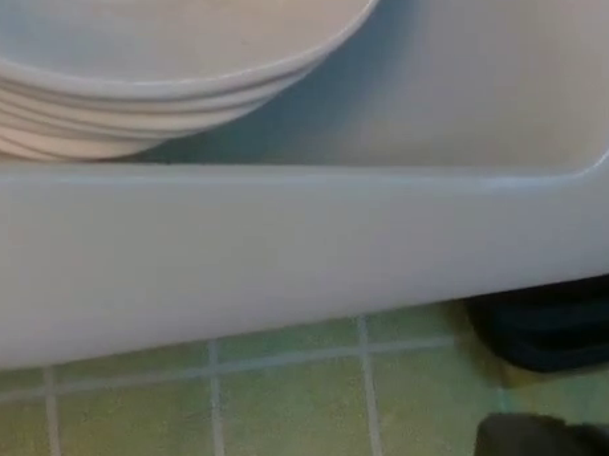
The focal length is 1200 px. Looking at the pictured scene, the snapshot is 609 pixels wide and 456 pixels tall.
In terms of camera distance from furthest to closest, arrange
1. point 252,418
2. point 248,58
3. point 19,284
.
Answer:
point 252,418 → point 248,58 → point 19,284

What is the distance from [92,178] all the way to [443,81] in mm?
99

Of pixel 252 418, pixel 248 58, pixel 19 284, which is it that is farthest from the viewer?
pixel 252 418

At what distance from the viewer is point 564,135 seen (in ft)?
0.767

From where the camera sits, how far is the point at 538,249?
218 mm

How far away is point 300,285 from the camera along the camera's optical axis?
0.196 meters

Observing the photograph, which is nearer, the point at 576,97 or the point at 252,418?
the point at 576,97

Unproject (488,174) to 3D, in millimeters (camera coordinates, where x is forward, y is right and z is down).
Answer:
(214, 31, -9)

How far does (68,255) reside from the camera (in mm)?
176

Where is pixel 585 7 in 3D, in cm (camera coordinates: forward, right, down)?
(23.5, 5.2, -4.2)

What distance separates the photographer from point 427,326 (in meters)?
0.350

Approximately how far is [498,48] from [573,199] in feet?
0.132

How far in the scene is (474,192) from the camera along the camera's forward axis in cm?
21.1

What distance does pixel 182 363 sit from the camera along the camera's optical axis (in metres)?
0.312

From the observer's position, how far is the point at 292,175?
0.643ft

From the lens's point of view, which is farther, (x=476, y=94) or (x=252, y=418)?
(x=252, y=418)

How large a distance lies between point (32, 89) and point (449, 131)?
88 millimetres

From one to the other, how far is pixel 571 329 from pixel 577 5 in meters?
0.156

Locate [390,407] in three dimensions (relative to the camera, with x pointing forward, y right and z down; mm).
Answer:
(339, 23, 49)

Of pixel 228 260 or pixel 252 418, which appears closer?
pixel 228 260

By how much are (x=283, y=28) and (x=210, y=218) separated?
0.057m

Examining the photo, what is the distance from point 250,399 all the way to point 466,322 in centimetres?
7.4

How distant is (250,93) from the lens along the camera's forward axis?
227 millimetres
